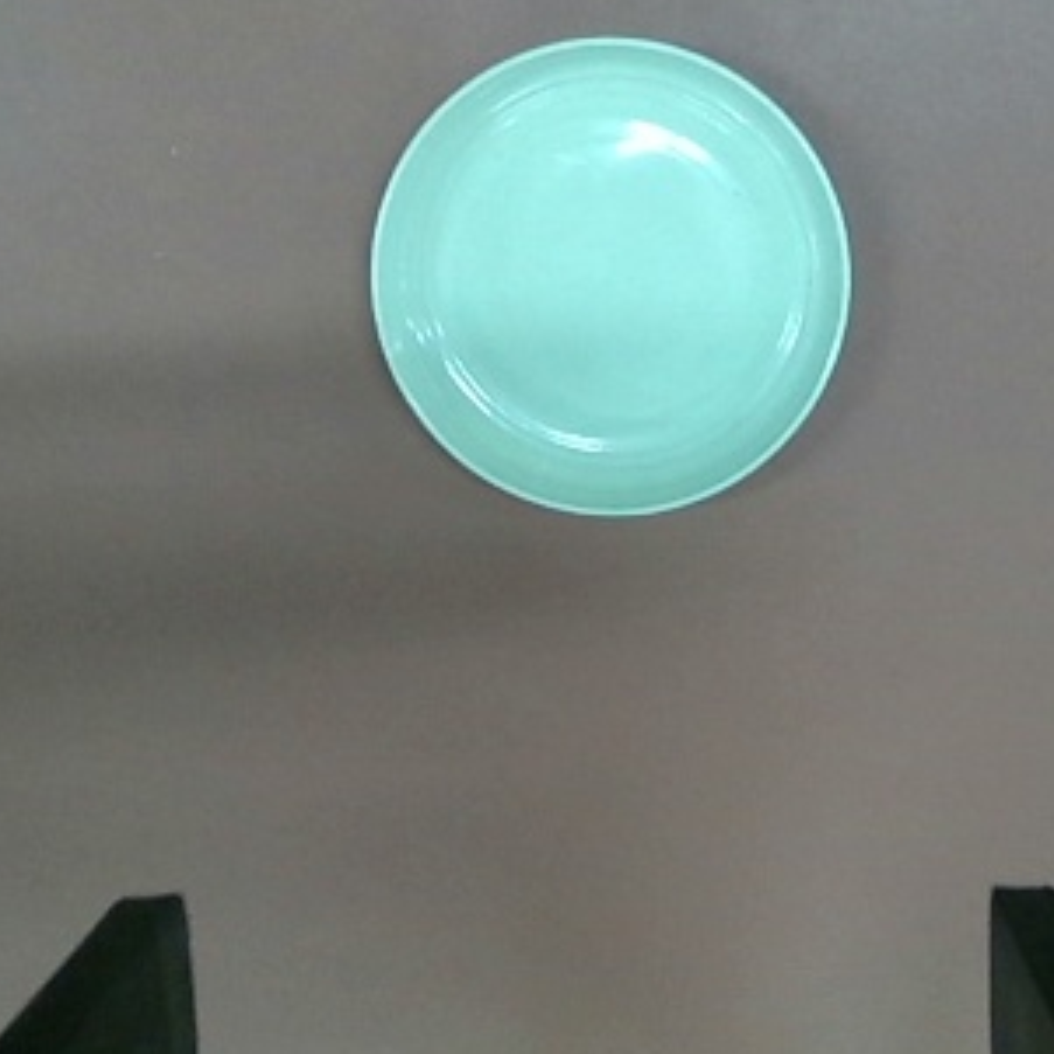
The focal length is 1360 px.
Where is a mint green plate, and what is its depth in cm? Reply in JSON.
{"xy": [614, 257], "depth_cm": 58.0}
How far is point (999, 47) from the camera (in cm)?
56.1
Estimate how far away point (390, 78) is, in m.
0.569
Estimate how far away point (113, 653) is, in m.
0.626
